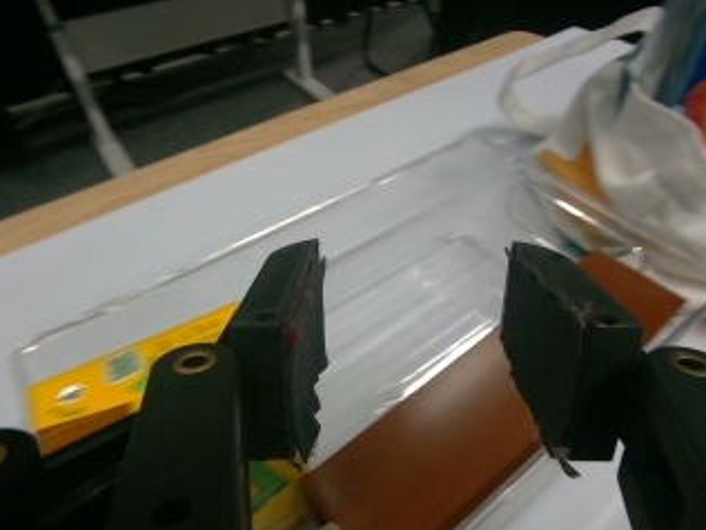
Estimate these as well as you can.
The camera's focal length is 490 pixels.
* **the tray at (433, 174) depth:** 0.40 m
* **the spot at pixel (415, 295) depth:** 0.31 m
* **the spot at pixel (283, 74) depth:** 1.94 m
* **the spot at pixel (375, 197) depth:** 0.38 m
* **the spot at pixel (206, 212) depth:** 0.37 m
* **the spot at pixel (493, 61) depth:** 0.55 m
